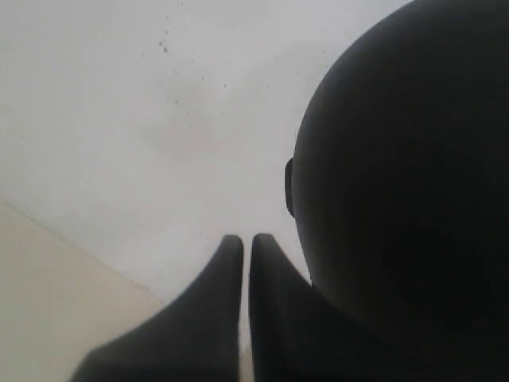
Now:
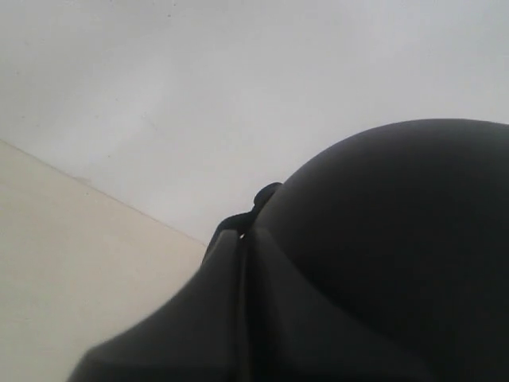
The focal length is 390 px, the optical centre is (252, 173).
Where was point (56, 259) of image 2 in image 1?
hidden
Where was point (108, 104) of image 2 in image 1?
[174, 229]
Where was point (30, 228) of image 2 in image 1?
[114, 334]
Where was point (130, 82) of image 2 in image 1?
[190, 210]
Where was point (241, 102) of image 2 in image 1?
[273, 217]
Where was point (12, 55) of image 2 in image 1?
[113, 199]
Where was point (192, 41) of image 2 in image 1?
[234, 176]
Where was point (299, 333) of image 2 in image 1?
on the gripper
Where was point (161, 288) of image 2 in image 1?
out of view
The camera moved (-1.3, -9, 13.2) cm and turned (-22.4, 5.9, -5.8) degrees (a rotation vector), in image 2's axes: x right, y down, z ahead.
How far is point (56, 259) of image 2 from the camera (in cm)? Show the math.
In image 1: hidden, so can't triangulate
Estimated depth ≈ 48.9 cm
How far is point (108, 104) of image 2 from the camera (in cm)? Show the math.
In image 1: (174, 229)
Lens distortion: small
Corrected for the turn = (174, 229) rotated by (22.4, -5.9, 5.8) degrees = (131, 63)
Disparity in y = 63 − 104 = -41 px
Pixels from centre = 63 − 173 = -110 px
Depth = (focal length × move down − pixels from centre × move ahead) ÷ disparity = (390 × (-9) − (-110) × 13.2) ÷ (-41) = (-3510 − (-1452)) ÷ (-41) = -2058 ÷ (-41) = 50.2 cm
